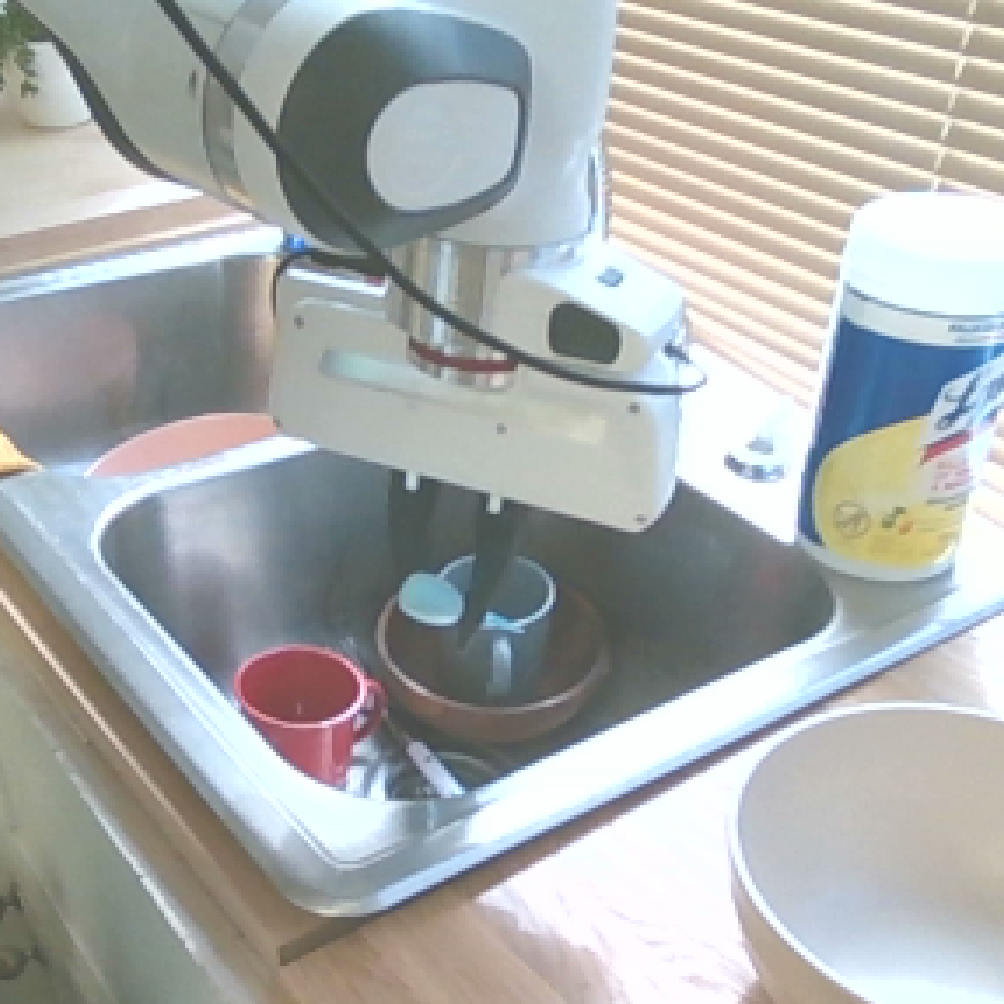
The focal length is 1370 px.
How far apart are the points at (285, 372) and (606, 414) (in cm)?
16.0
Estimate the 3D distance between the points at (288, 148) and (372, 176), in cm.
3.1
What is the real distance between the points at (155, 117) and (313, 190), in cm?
9.0
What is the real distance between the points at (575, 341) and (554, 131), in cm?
8.3
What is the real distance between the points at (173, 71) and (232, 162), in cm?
4.6
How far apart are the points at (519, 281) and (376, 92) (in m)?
0.12
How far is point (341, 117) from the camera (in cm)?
46.3
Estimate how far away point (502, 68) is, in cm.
48.6
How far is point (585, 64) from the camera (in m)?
0.53
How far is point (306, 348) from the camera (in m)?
0.65
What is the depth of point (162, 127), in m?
0.53
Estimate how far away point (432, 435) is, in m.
0.64
